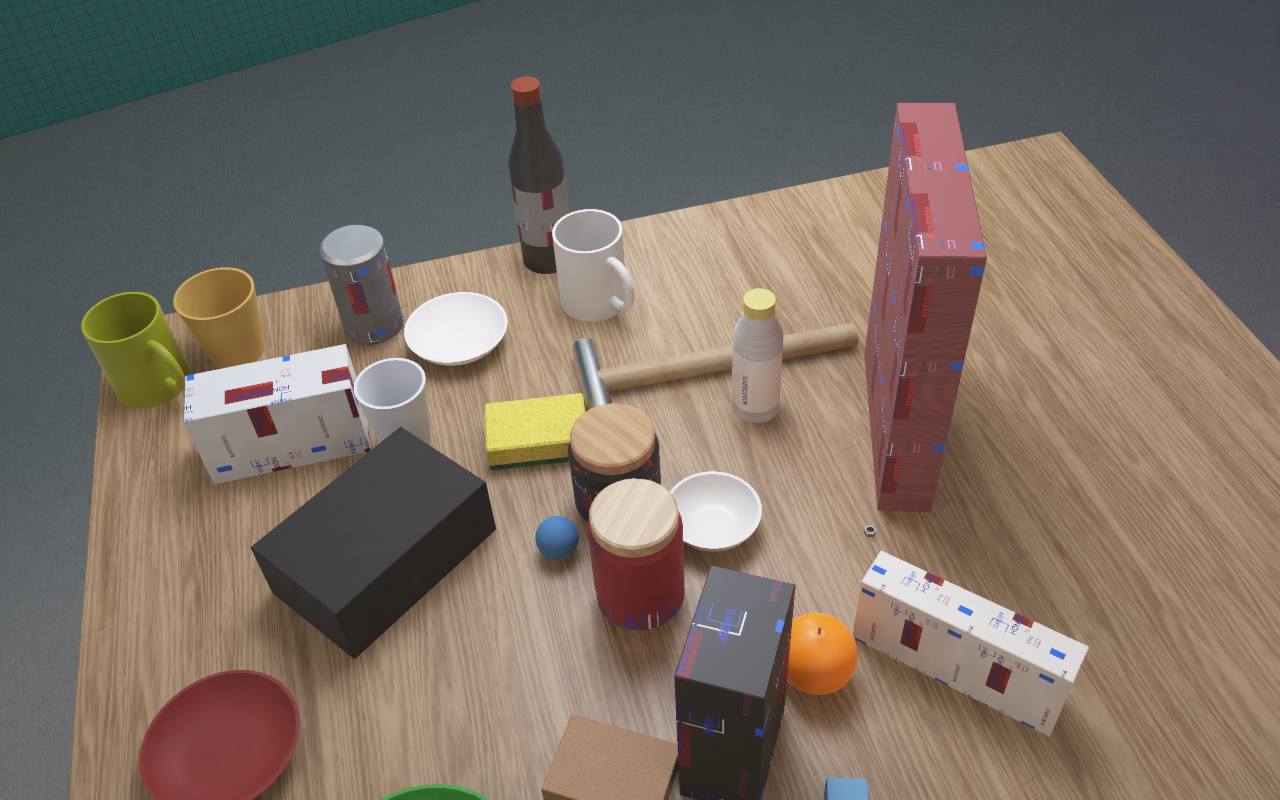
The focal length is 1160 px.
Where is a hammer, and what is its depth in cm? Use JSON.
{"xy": [689, 363], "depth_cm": 120.1}
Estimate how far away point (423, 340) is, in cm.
126.5
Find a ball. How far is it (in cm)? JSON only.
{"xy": [557, 537], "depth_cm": 103.7}
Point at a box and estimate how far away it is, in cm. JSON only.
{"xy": [732, 685], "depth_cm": 76.5}
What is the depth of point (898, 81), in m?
3.070
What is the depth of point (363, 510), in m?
1.023
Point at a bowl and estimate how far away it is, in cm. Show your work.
Pixel: (716, 510)
Opposite edges: (708, 472), (728, 548)
Size in the image = √((728 - 708)² + (548 - 472)²) = 79 px
True size ≈ 7.5 cm
Distance from the camera = focal length · true size / size in the image = 1160 · 7.5 / 79 = 110.1 cm
